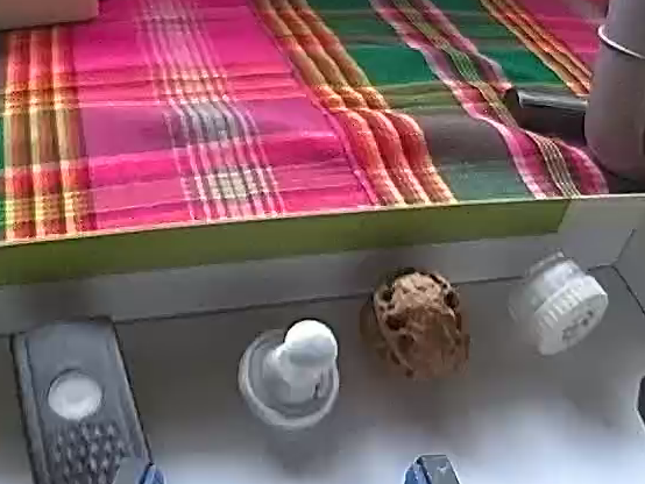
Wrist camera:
Question: If a tracker's offset is estimated x minus true x (rightward positive), and it put the estimate on the brown wrinkled walnut when the truth was the black remote-like bar, is the offset positive or negative?
A) positive
B) negative
Answer: A

Question: Suppose the image is mirrored across its horizontal midline. Is the black remote-like bar then right or left of centre?
A) right
B) left
Answer: B

Question: Is the white ribbed cap located at [558, 304] more or less of a hazard to an arm working on the left side of the view than to one on the right?
A) less
B) more
Answer: A

Question: If a strip of tape covers one side edge of the picture far enough to hide the brown wrinkled walnut but not the white ribbed cap located at [558, 304], which edge is it on: left or right?
A) right
B) left
Answer: B

